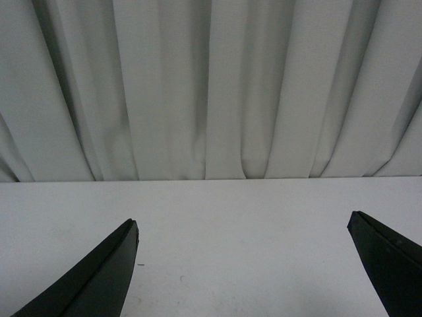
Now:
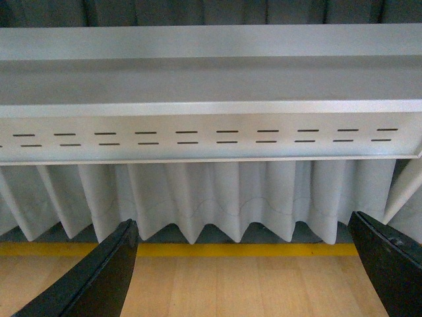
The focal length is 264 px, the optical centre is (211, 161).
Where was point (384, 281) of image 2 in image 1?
on the gripper
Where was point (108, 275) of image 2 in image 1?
on the gripper
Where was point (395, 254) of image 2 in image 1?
on the gripper
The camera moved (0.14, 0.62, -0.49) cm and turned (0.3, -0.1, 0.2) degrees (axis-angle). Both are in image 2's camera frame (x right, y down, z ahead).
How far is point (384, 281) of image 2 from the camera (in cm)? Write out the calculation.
Same point in image 1: it moves with the camera, so can't triangulate
Depth ≈ 8.2 cm
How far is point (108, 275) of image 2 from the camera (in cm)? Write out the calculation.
Same point in image 1: it moves with the camera, so can't triangulate
Depth ≈ 7.7 cm
